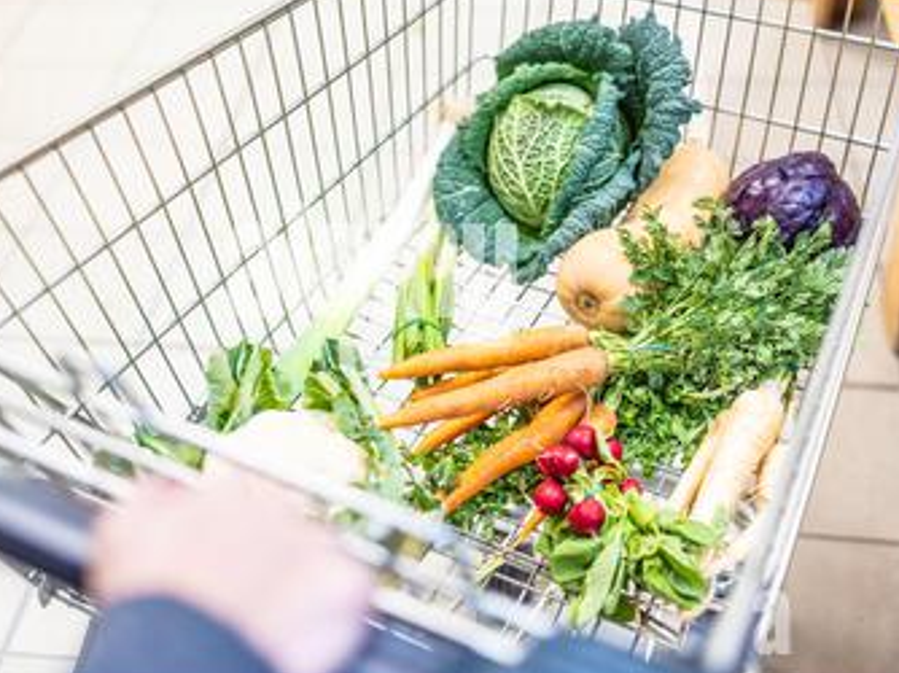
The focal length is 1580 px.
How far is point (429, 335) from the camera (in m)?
1.511
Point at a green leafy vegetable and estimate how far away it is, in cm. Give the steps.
Location: (561, 141)
Opposite edges: (461, 243), (668, 30)
Size in the image = sqrt((668 - 461)^2 + (243 - 30)^2) = 297 px
True size ≈ 29.5 cm
Distance from the camera = focal length * true size / size in the image = 1580 * 29.5 / 297 = 156.9 cm
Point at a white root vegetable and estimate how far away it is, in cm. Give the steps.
Location: (738, 453)
Opposite edges: (703, 520), (773, 383)
Size in the image = sqrt((773 - 703)^2 + (520 - 383)^2) = 154 px
True size ≈ 13.3 cm
Distance from the camera = focal length * true size / size in the image = 1580 * 13.3 / 154 = 136.5 cm
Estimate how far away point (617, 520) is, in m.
1.323
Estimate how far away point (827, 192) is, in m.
1.487
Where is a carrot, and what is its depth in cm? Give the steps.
Location: (510, 388)
Opposite edges: (380, 423), (606, 362)
Size in the image = sqrt((606 - 380)^2 + (423 - 362)^2) = 234 px
True size ≈ 21.5 cm
Distance from the camera = focal length * true size / size in the image = 1580 * 21.5 / 234 = 145.2 cm
